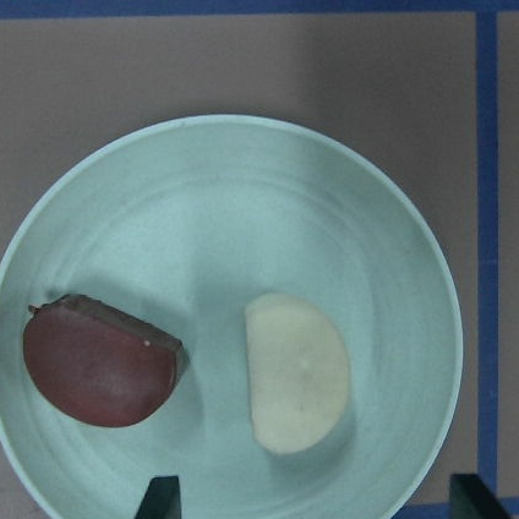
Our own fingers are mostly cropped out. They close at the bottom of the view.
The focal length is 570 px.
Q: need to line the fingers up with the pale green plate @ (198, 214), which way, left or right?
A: left
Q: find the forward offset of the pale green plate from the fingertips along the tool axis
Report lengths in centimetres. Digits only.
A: 9.8
